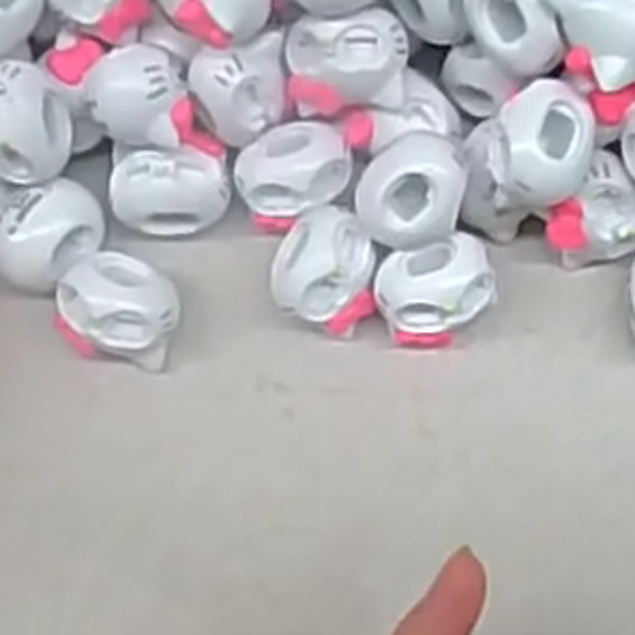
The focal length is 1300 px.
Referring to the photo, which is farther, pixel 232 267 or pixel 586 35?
pixel 232 267

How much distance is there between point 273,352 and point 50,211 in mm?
57

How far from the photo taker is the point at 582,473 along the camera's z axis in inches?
10.75

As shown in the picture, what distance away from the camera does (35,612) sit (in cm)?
27.9

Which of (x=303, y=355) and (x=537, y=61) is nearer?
(x=537, y=61)

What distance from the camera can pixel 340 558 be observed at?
275 millimetres

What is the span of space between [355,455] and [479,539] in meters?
0.032

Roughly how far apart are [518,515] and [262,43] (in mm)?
113

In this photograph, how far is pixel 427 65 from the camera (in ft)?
0.968

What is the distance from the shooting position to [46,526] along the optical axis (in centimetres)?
28.3

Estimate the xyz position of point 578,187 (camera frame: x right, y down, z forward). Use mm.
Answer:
(54, -27, 267)

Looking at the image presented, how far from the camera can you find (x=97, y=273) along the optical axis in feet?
0.919

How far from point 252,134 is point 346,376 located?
0.186 feet

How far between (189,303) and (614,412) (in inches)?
3.81

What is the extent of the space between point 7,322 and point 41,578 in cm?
5.7

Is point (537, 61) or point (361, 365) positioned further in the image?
point (361, 365)

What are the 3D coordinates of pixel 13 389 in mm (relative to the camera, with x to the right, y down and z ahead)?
(-66, 16, 293)

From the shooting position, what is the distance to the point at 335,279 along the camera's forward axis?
0.906 ft

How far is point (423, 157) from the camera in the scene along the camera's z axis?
265 mm

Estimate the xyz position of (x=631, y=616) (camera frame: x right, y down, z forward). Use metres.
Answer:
(0.064, 0.061, 0.264)

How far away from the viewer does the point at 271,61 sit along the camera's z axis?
10.90 inches
